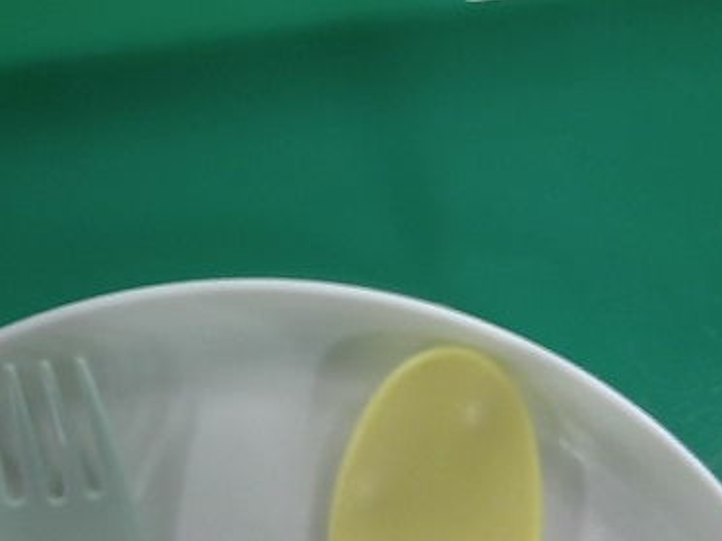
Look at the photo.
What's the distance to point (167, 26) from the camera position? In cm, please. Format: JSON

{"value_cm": 14.7}

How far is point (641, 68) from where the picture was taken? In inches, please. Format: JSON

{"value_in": 6.2}

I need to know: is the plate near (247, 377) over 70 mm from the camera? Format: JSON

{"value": true}

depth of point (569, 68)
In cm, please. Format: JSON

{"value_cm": 15.6}

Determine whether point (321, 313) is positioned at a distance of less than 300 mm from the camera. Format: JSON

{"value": true}

